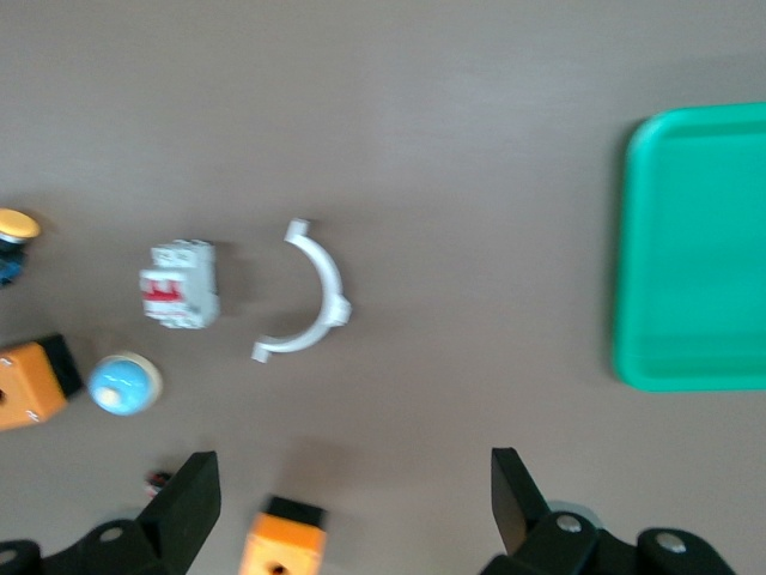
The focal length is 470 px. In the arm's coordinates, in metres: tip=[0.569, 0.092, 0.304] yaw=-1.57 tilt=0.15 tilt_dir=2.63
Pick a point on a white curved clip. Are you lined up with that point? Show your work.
White curved clip: at (336, 308)
Where the gripper would land: (395, 272)
Error right in the image: about -0.056 m
Error up in the image: about -0.032 m
Image right, in the arm's axes = (cos(yaw), sin(yaw)) = (cos(-1.57), sin(-1.57)) = (0.001, -1.000)
Image up, in the arm's axes = (-sin(yaw), cos(yaw)) = (1.000, 0.001)
Move = error right * image right + error up * image up = -0.056 * (0.001, -1.000) + (-0.032) * (1.000, 0.001) = (-0.032, 0.056) m
New position = tip + move = (0.569, 0.092) + (-0.032, 0.056) = (0.537, 0.148) m
Distance to move = sqrt((-0.032)^2 + 0.056^2) = 0.064 m
Lined up (within 0.02 m)? 0.064 >= 0.02, so no
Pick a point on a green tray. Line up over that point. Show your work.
Green tray: at (689, 322)
Where the gripper would land: (395, 272)
Error right in the image: about 0.297 m
Error up in the image: about -0.050 m
Image right, in the arm's axes = (cos(yaw), sin(yaw)) = (cos(-1.57), sin(-1.57)) = (0.001, -1.000)
Image up, in the arm's axes = (-sin(yaw), cos(yaw)) = (1.000, 0.001)
Move = error right * image right + error up * image up = 0.297 * (0.001, -1.000) + (-0.050) * (1.000, 0.001) = (-0.050, -0.297) m
New position = tip + move = (0.569, 0.092) + (-0.050, -0.297) = (0.519, -0.205) m
Distance to move = sqrt((-0.050)^2 + (-0.297)^2) = 0.301 m
Already lined up (within 0.02 m)? 0.301 >= 0.02, so no
